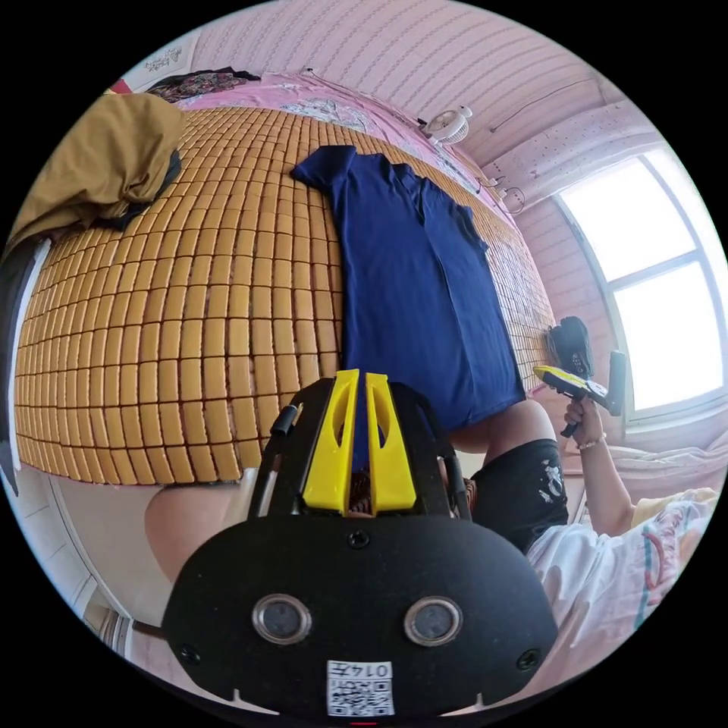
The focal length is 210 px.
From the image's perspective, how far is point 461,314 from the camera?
41.3 cm

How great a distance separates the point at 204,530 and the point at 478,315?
61.2cm

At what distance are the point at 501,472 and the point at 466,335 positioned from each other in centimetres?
32.1

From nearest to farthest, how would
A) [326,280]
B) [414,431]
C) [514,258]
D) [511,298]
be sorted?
[414,431] < [326,280] < [511,298] < [514,258]

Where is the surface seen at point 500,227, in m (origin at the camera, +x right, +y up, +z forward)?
(0.679, 0.725, 0.817)

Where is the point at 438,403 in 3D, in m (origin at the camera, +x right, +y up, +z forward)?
(0.115, -0.054, 0.332)

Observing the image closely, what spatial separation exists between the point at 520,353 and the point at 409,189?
0.580 meters

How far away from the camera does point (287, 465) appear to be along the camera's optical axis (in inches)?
2.68

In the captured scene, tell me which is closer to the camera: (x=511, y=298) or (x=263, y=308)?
(x=263, y=308)

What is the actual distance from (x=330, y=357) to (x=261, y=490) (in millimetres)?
208

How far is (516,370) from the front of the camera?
1.654ft

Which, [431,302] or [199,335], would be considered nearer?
[199,335]

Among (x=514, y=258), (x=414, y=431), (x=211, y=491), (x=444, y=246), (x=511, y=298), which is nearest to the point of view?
(x=414, y=431)

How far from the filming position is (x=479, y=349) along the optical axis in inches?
16.68

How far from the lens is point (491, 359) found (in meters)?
0.443

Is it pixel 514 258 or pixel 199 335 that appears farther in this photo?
pixel 514 258

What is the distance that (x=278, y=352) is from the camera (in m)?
0.229

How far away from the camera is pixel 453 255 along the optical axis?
18.00 inches

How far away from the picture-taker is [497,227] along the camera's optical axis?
777 mm

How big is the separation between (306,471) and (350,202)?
0.440m

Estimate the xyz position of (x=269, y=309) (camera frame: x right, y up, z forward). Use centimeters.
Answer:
(-11.6, 7.2, 23.2)

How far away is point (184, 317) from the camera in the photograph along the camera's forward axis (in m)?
0.179

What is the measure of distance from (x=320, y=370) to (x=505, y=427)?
52.2 cm
